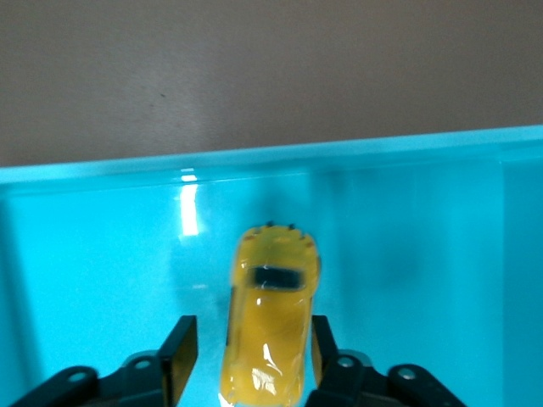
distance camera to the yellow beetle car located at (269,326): 6 inches
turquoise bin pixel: (101,255)
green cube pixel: Not in this picture
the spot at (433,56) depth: 7 inches
